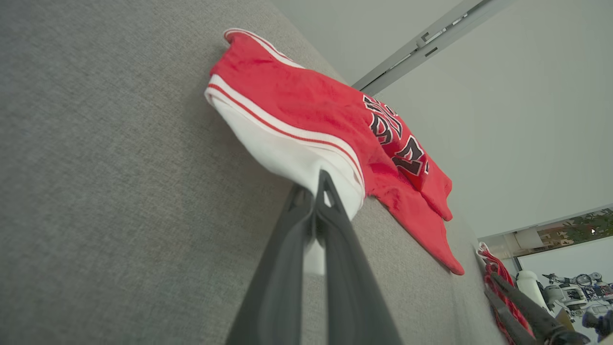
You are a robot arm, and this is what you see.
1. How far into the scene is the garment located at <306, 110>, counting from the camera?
170 mm
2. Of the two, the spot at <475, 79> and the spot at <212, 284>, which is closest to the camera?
the spot at <212, 284>
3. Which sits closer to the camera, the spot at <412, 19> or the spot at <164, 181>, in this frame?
the spot at <164, 181>
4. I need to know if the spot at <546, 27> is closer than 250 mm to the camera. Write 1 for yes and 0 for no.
0
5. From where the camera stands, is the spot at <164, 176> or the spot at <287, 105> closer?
the spot at <164, 176>
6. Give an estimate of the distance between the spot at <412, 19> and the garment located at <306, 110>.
618 mm
